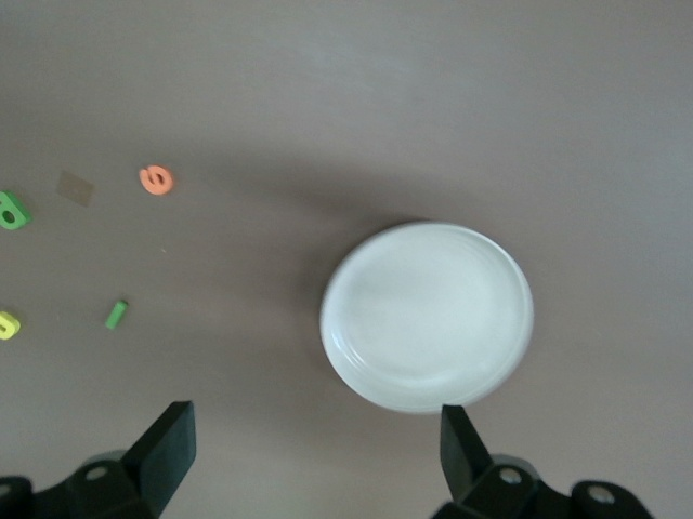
(1) How far does the camera sit from point [110, 163]? Measure in cm. Reply in plain English.
Solution: From the viewpoint of this photo, point [110, 163] is 37.0 centimeters away.
(2) Need to know how much deeper point [583, 361] is than point [277, 111]. Measure in cm. Reply in plain English.
Solution: Along the viewing axis, point [583, 361] lies beyond point [277, 111] by 8.1 centimeters.
(3) Work out which of point [474, 440] and point [180, 293] is closer to the camera. Reply in plain English.
Solution: Between point [474, 440] and point [180, 293], the lens is nearest to point [474, 440].
(4) How far back from the lens is point [195, 205]? Measure in cm. Reply in plain English.
Solution: Relative to the camera, point [195, 205] sits at a depth of 38.3 centimeters.
(5) What's the camera's distance to point [510, 225]? Measure in cm. Reply in plain English.
Solution: From the look of it, point [510, 225] is 39.1 centimeters from the camera.
